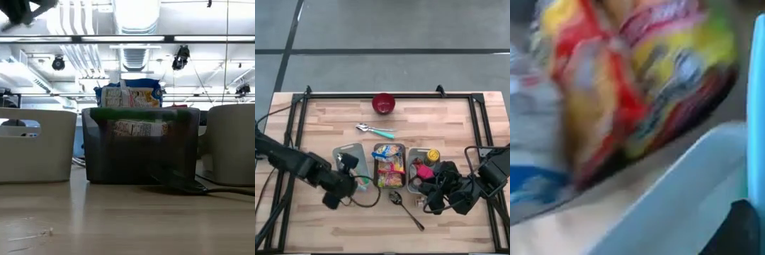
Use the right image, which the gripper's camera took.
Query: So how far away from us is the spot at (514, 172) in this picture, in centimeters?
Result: 21.1 centimeters or so.
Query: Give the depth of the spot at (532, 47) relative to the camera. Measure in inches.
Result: That's 11.8 inches.
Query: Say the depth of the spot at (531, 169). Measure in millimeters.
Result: Roughly 223 millimeters from the viewpoint.
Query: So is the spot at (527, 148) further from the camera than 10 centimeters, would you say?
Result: Yep
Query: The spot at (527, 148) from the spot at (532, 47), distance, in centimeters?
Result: I'd say 9.8 centimeters.
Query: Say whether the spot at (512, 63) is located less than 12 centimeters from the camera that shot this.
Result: Nope
